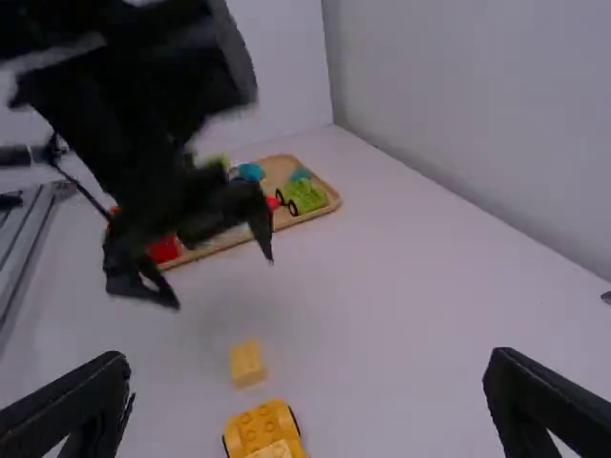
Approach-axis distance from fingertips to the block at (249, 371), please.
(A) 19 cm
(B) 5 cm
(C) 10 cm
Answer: (A) 19 cm
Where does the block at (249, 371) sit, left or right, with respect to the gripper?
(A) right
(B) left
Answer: (B) left
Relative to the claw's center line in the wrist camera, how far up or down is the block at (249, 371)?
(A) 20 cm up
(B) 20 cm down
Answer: (B) 20 cm down
